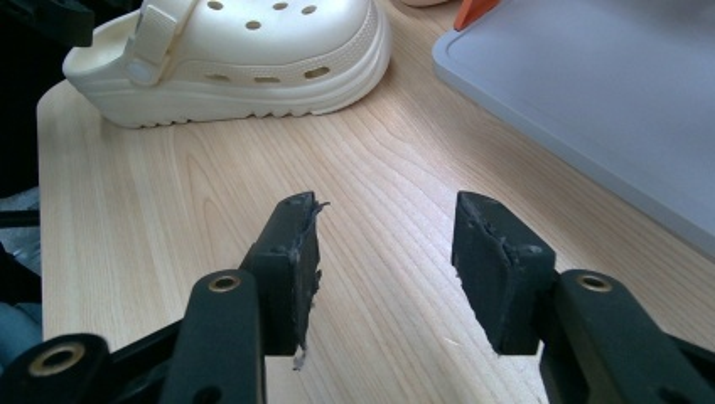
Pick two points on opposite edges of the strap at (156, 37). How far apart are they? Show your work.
Actual size ≈ 2.1 cm
Opposite edges: (137, 28), (170, 44)
Apparent size = √((170 − 137)² + (44 − 28)²) = 37 px
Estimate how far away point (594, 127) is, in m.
0.196
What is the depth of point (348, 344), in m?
0.179
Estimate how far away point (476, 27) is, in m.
0.255
